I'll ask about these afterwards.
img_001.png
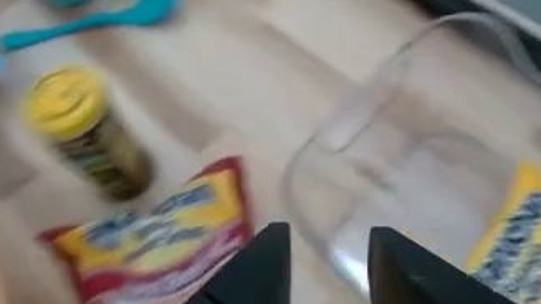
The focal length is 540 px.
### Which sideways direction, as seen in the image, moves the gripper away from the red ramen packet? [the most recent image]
right

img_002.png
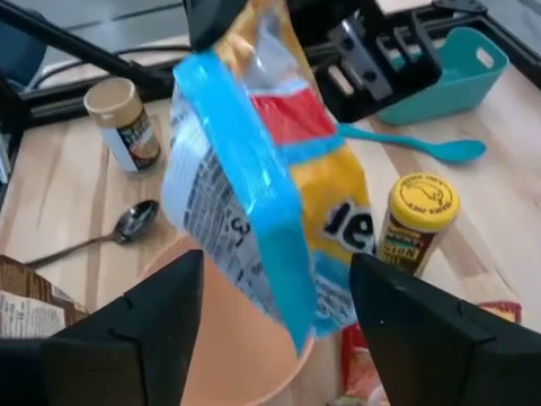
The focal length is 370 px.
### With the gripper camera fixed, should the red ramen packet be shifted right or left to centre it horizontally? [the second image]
left

